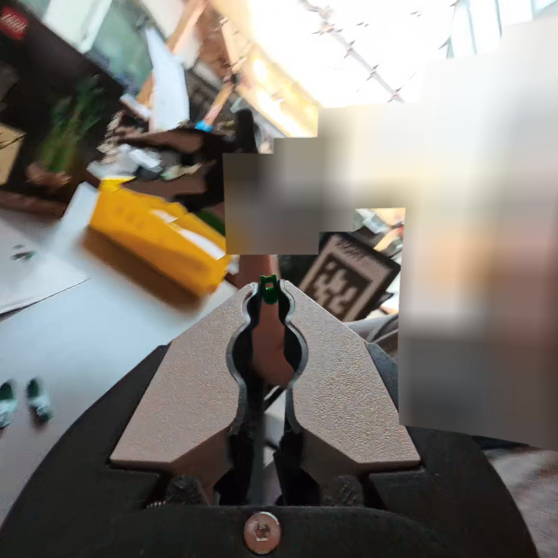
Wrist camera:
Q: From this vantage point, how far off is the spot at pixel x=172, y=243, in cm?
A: 64.8cm
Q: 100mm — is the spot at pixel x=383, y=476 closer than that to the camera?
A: yes
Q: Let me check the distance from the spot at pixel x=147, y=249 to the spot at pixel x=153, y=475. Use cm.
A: 65.1cm
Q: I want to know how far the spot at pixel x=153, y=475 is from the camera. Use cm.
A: 5.8cm
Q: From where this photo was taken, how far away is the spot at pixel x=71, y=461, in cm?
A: 6.0cm
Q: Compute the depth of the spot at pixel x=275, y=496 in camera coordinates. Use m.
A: 0.356m
